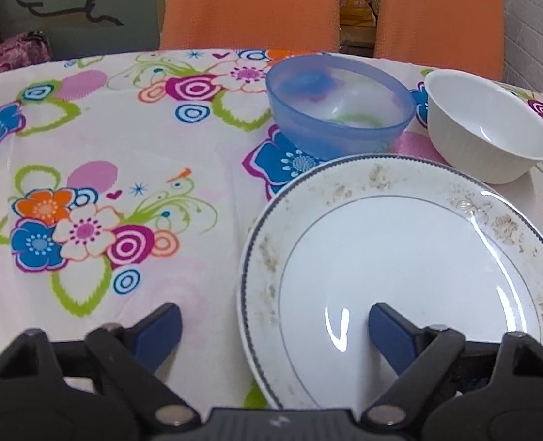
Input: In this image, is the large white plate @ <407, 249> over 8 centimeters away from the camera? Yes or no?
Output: yes
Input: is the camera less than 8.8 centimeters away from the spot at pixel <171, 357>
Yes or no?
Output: no
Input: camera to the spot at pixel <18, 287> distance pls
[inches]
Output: 6 inches
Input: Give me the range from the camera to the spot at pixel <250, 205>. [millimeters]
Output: 205 millimeters
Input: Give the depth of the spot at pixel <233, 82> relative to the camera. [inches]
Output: 12 inches
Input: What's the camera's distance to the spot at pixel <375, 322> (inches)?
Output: 6 inches
